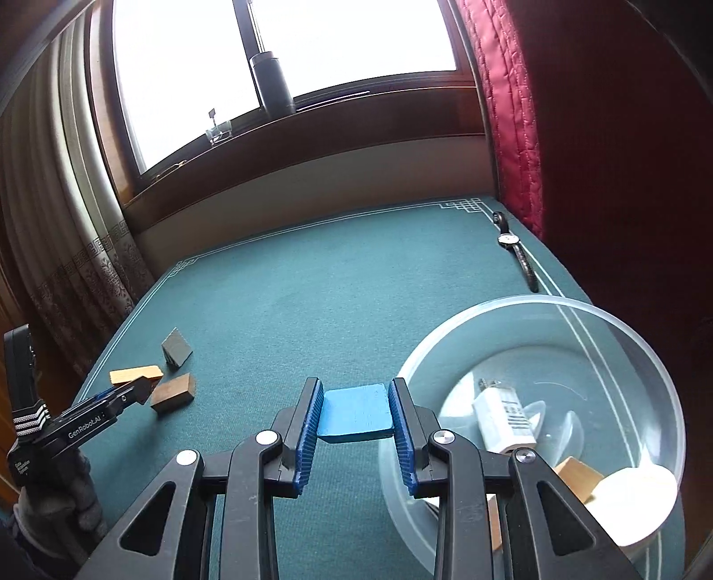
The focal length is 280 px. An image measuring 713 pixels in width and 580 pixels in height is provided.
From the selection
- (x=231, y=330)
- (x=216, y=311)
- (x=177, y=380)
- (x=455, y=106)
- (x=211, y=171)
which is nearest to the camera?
(x=177, y=380)

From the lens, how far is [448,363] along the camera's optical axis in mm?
199

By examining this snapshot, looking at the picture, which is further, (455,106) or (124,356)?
(455,106)

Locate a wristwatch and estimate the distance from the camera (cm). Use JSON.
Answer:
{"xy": [517, 250], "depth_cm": 28.5}

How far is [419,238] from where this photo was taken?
0.385 m

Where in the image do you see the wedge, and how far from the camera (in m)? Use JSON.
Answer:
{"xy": [176, 347], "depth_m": 0.280}

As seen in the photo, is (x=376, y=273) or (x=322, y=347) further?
(x=376, y=273)

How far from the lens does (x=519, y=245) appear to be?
0.290 metres

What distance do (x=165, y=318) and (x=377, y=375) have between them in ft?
1.292

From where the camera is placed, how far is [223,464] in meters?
0.068

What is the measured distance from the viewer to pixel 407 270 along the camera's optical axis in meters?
0.330

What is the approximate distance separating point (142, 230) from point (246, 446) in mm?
888

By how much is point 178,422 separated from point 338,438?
8.92 inches

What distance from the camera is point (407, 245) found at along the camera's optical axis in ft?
1.236

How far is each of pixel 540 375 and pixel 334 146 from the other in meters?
0.535

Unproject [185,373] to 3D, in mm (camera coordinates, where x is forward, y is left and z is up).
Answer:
(276, 208, -72)

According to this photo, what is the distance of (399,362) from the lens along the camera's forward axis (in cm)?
22.9

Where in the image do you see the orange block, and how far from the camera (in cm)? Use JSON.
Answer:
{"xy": [134, 374], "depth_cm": 19.9}

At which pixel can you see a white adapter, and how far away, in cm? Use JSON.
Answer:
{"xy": [504, 420], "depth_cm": 13.6}

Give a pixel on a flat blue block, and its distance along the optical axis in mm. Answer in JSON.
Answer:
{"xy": [355, 413], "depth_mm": 107}

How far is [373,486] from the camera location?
0.155 metres

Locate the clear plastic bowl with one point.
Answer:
(624, 339)

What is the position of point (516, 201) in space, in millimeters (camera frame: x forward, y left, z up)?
(374, -261, 184)
